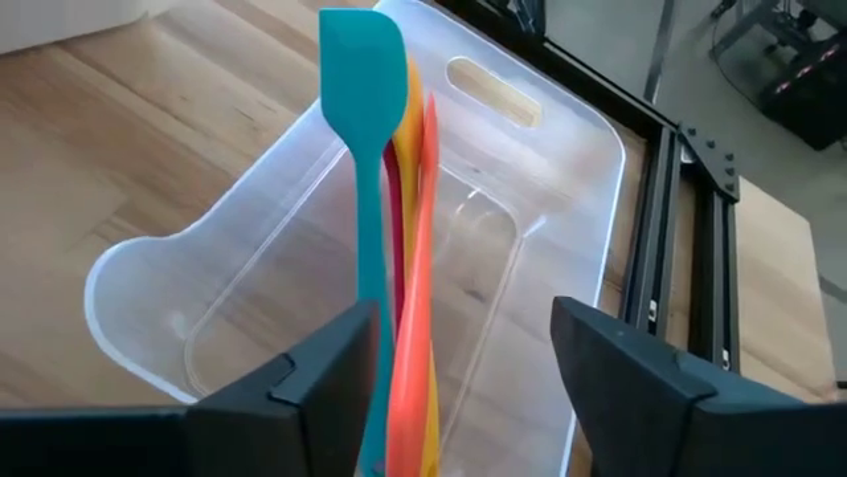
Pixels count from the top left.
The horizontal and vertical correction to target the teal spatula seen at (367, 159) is 4 centimeters left and 2 centimeters up.
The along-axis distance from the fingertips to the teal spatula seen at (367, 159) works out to 8 centimeters.
